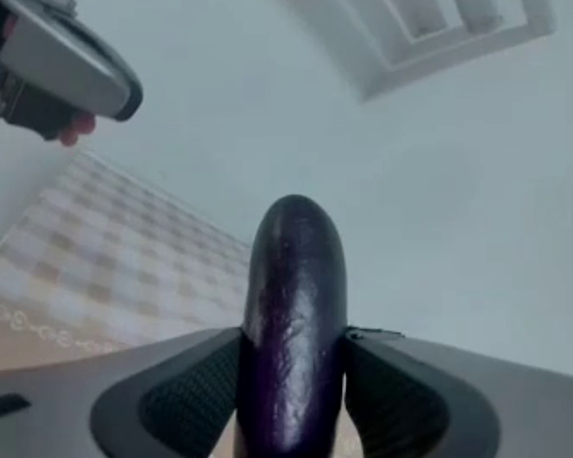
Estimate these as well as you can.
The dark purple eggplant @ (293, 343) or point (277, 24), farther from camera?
point (277, 24)

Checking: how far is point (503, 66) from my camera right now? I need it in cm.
54.5 cm

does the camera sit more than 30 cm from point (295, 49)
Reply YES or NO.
YES

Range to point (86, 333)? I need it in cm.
25.2 cm

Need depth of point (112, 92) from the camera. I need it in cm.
10.8 cm

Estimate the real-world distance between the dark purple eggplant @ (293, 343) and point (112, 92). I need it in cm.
14.8 cm

